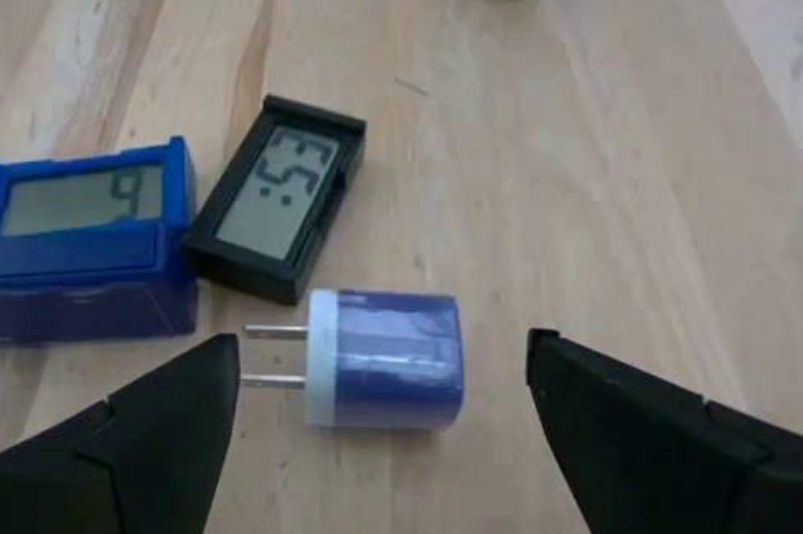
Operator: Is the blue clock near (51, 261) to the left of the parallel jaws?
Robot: Yes
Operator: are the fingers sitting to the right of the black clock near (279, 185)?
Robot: Yes
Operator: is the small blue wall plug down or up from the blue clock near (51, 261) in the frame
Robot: Down
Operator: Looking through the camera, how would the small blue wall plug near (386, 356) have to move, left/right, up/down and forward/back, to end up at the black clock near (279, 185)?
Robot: 27 millimetres to the left, 43 millimetres up, 42 millimetres forward
